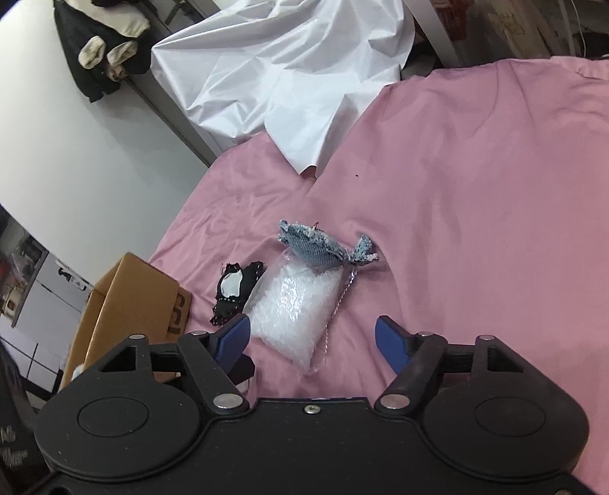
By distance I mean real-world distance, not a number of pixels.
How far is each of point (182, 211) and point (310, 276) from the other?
437mm

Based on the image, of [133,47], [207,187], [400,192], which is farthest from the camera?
[133,47]

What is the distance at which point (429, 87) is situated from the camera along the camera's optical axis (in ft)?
0.817

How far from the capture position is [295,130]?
14.52 inches

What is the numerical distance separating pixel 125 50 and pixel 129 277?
3.594 ft

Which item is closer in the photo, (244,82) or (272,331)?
(272,331)

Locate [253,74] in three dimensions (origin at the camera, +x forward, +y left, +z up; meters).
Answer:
(0.544, 0.132, 0.399)

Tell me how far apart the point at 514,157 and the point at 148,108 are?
5.380 ft

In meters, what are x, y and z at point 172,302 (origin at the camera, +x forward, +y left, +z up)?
(0.276, 0.150, -0.055)

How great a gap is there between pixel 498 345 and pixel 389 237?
117 mm

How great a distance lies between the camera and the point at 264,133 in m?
0.467

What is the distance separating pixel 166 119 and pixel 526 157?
1629 mm

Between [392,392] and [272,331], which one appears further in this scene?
[272,331]

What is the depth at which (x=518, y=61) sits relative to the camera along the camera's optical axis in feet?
0.665

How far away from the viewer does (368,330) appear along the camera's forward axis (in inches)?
6.30

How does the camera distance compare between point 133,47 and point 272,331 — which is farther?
point 133,47

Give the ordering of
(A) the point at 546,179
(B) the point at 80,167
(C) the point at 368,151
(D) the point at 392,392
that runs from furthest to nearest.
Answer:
(B) the point at 80,167
(C) the point at 368,151
(A) the point at 546,179
(D) the point at 392,392

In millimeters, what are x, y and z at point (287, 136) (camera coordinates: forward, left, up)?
(373, 35, 161)

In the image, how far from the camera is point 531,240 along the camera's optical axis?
0.408 ft

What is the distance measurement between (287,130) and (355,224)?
0.240 m

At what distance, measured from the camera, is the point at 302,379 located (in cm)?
16.4

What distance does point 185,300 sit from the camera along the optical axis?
0.296m

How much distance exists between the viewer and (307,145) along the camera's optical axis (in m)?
0.312
